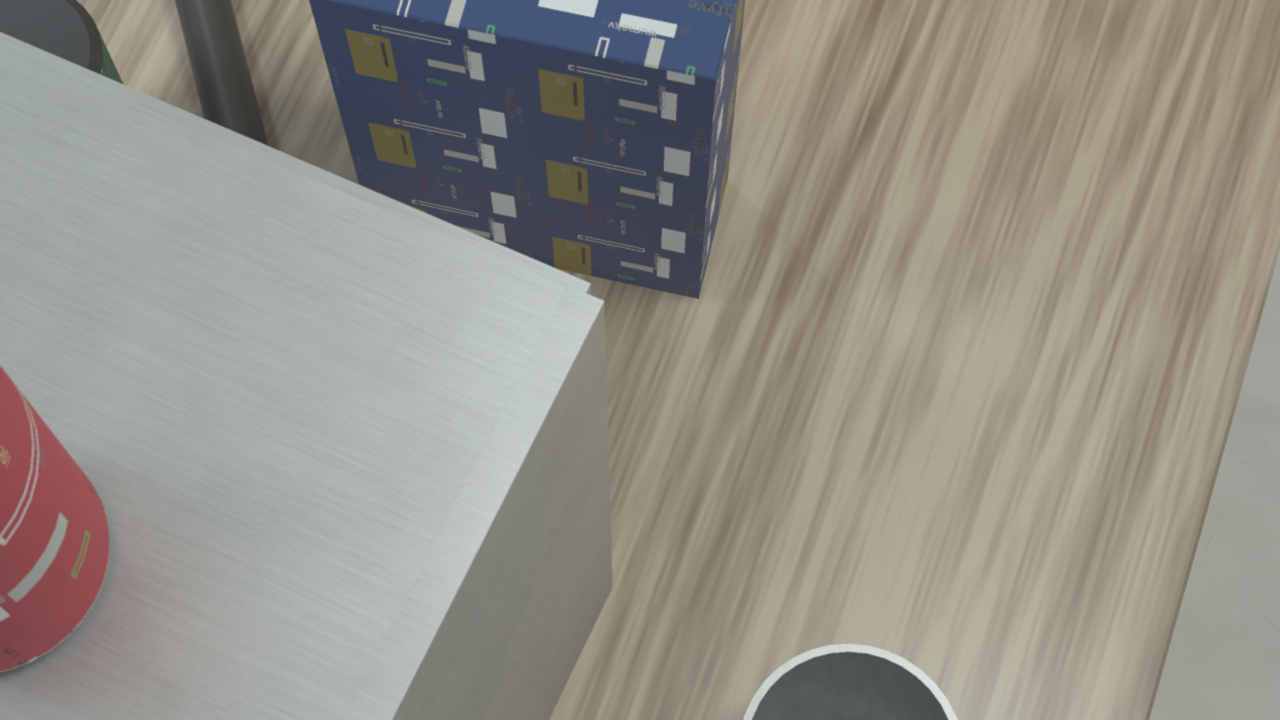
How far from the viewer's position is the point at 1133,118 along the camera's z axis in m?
0.96

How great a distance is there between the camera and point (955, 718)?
30.57 inches

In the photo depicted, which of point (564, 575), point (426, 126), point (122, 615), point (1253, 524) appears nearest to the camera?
point (122, 615)

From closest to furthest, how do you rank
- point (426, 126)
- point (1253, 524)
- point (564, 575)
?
1. point (564, 575)
2. point (426, 126)
3. point (1253, 524)

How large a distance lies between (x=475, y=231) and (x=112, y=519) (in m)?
0.37

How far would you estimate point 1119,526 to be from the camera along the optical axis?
0.89 meters

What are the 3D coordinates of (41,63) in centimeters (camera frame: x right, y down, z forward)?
(-17.7, -8.8, 62.0)

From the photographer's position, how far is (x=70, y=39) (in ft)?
2.78

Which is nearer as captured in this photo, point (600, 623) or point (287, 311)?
point (287, 311)

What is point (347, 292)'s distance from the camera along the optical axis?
0.59 m

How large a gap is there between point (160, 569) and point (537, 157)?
314 millimetres

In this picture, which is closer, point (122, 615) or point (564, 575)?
point (122, 615)

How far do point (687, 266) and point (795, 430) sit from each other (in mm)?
85

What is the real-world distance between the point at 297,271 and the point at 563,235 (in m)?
0.31

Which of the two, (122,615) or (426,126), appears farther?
(426,126)

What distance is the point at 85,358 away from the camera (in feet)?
1.92

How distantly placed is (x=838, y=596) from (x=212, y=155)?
37.5 centimetres

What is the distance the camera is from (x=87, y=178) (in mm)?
606

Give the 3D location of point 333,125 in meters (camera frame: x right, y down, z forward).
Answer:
(-0.140, -0.107, 0.958)

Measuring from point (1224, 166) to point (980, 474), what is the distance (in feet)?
0.62

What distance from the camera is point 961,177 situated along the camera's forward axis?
0.95m

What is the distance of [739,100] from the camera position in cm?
96.3

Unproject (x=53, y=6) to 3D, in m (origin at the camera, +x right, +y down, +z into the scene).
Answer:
(-0.239, -0.144, 0.854)
